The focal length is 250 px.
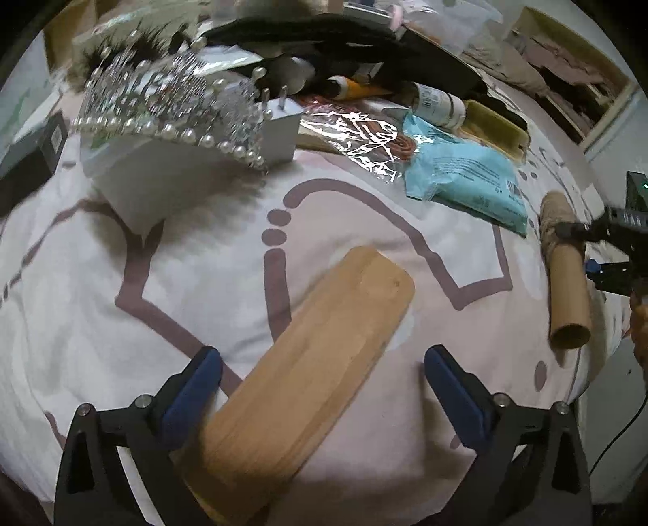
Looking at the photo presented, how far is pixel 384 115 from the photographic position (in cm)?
17.9

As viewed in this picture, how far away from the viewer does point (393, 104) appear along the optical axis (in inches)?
7.45

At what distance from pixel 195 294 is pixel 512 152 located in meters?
0.415

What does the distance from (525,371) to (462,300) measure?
0.251 ft

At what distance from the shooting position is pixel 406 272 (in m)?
0.134

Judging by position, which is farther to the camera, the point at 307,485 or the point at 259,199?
the point at 259,199

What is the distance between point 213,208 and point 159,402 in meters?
0.112

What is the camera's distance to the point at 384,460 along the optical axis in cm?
9.1

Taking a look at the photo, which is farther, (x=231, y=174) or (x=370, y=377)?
(x=231, y=174)

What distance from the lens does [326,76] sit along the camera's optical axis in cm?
16.2

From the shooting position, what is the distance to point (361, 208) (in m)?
0.153

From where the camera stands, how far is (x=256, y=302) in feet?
0.379

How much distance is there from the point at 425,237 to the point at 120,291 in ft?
0.615

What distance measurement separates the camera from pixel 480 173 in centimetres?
16.5

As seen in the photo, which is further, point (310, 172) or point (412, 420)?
point (310, 172)

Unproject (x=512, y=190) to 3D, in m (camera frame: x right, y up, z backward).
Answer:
(0.179, 0.081, -0.170)

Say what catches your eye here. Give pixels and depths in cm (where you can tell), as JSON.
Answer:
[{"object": "white box", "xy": [163, 178], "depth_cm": 11.1}, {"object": "bedsheet", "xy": [101, 323]}]

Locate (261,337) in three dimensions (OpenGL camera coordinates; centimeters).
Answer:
(-2.7, -2.7, -10.8)
